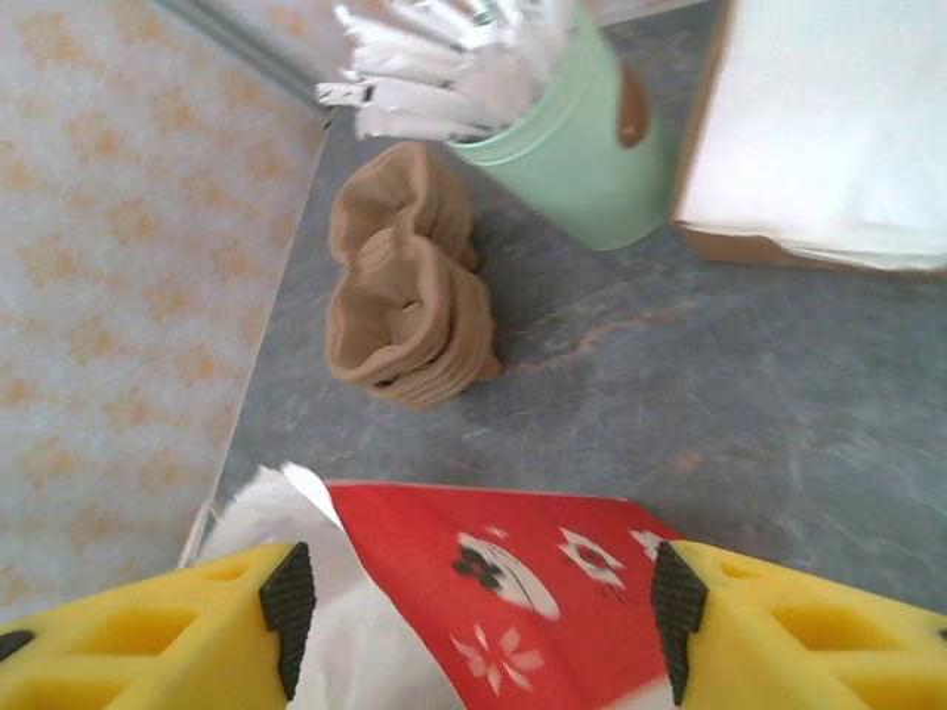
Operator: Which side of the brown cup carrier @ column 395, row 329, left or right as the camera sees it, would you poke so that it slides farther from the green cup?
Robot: right
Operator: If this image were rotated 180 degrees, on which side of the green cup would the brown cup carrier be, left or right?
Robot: right
